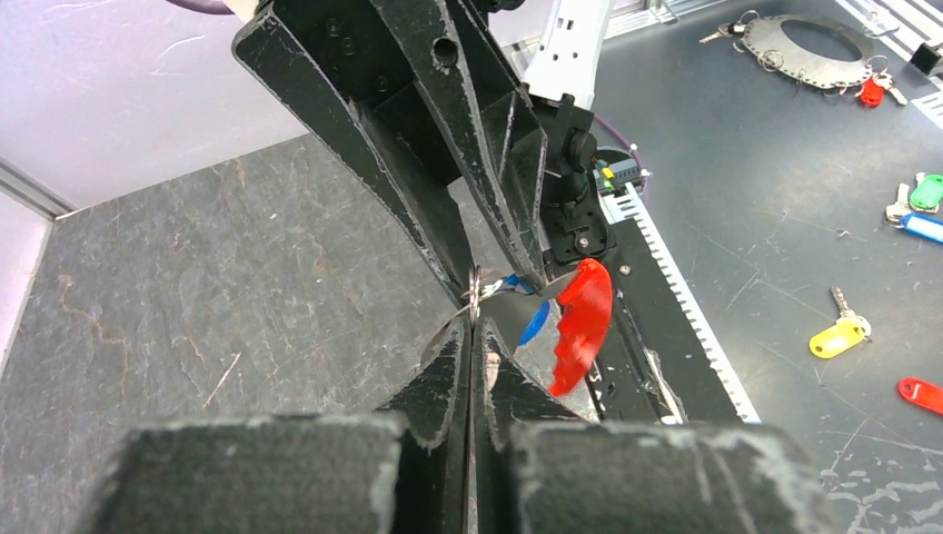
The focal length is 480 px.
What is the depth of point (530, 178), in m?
0.189
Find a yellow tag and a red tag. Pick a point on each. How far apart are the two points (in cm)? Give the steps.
Yellow tag: pixel (843, 336), depth ≈ 43.6 cm
Red tag: pixel (921, 394), depth ≈ 40.1 cm
Gap across the image ≈ 5.8 cm
Depth gap = 43.6 − 40.1 = 3.5 cm
Distance = √(gap across the image² + depth gap²) = √(5.8² + 3.5²) = 6.8 cm
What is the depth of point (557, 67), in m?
0.444
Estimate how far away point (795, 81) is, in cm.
60.6
